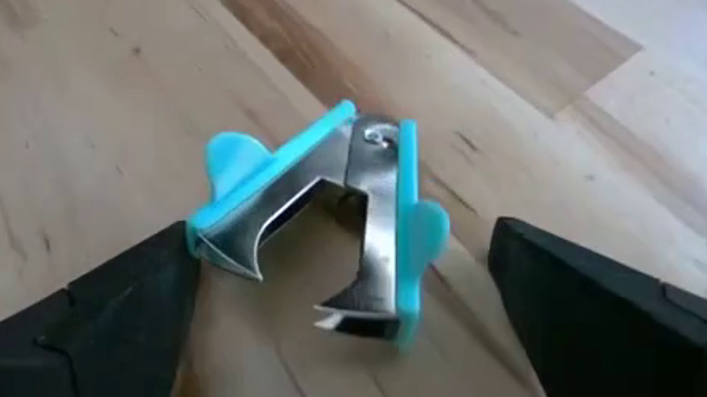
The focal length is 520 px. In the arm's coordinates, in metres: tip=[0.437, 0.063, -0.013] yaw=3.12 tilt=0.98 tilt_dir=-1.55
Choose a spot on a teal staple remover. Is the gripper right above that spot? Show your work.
Teal staple remover: at (377, 218)
Spot straight below the gripper: (357, 238)
Error right in the picture ≈ 0.004 m
Error up in the picture ≈ -0.003 m
Picture right, in the arm's axes = (cos(yaw), sin(yaw)) = (cos(3.12), sin(3.12)) = (-1.000, 0.022)
Picture up, in the arm's axes = (-sin(yaw), cos(yaw)) = (-0.022, -1.000)
Move = error right × picture right + error up × picture up = 0.004 × (-1.000, 0.022) + (-0.003) × (-0.022, -1.000) = (-0.004, 0.003) m
Target = tip + move = (0.437, 0.063) + (-0.004, 0.003) = (0.433, 0.066) m
Distance to move = √((-0.004)² + 0.003²) = 0.005 m
Lined up (within 0.02 m)? 0.005 < 0.02, so yes
